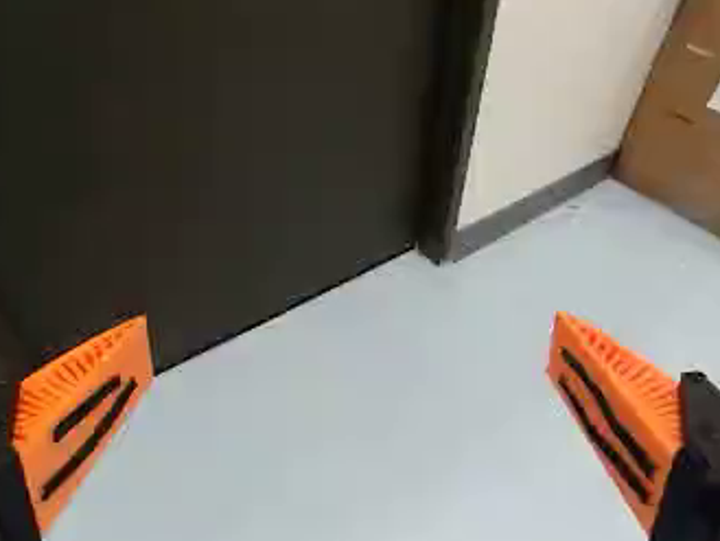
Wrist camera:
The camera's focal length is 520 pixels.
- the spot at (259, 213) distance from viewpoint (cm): 100
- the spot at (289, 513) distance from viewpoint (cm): 93
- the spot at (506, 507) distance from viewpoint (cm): 95
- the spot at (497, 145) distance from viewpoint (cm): 118
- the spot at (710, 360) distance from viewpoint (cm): 116
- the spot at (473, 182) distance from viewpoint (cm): 121
